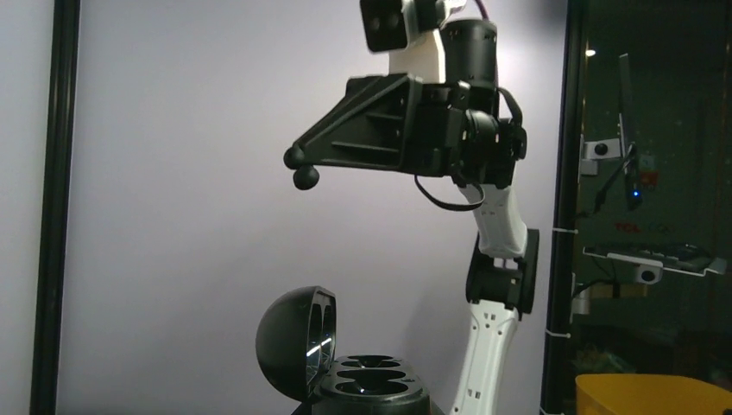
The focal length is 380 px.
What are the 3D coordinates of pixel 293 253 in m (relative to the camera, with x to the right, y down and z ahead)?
(-0.149, 0.085, 0.744)

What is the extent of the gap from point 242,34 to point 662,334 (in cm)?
300.4

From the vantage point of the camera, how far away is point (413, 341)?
74.5 centimetres

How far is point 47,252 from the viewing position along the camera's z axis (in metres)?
0.726

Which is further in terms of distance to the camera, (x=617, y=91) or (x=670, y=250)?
(x=617, y=91)

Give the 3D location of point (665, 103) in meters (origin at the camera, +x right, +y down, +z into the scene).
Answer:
(1.884, -0.680, 2.355)

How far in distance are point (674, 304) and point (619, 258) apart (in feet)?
7.923

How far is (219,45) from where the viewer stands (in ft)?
2.438

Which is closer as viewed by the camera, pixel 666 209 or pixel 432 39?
pixel 432 39

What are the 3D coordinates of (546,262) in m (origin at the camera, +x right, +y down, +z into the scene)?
(0.355, 0.103, 0.746)

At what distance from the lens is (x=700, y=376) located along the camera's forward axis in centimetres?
245.1

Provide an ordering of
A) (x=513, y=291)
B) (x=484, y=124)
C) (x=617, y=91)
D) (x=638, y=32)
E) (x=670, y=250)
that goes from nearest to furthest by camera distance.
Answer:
(x=484, y=124) < (x=513, y=291) < (x=670, y=250) < (x=617, y=91) < (x=638, y=32)

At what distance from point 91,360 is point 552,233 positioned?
952mm

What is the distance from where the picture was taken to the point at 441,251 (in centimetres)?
74.6

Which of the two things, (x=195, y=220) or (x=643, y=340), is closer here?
(x=195, y=220)

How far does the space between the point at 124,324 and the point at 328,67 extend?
0.654 m

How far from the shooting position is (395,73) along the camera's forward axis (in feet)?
0.797

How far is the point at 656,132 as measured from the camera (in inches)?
93.12

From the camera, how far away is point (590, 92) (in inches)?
28.51

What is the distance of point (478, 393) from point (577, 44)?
0.669 meters

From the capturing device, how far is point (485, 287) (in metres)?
0.525

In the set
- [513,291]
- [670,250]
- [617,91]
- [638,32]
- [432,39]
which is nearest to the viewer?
[432,39]

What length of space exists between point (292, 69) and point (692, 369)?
314.6 cm
